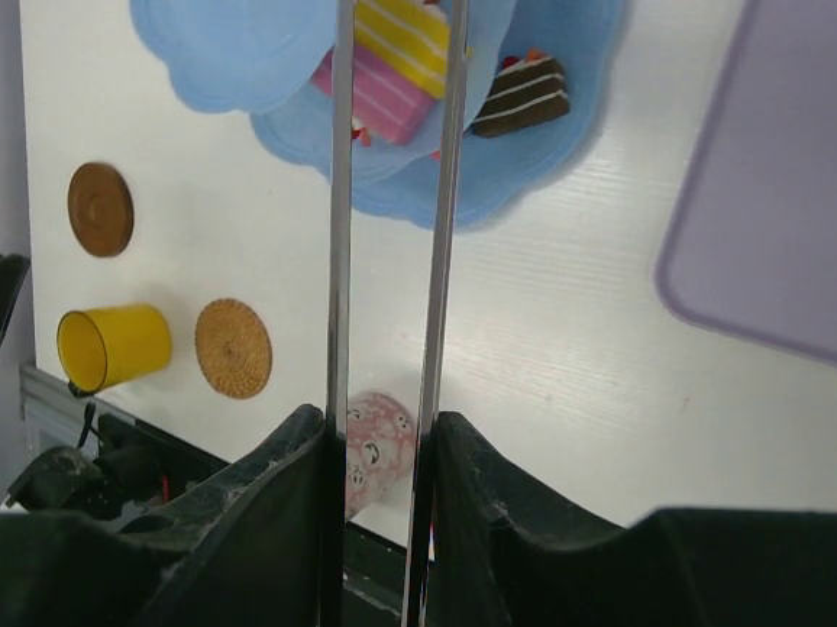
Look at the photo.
Input: right or left: where does the lilac rectangular tray seen at 759,257 have to go to get to the pink cake?
Output: left
Input: In the image, to move the lilac rectangular tray seen at 759,257 to the pink cake, is the direction down or up?
Output: up
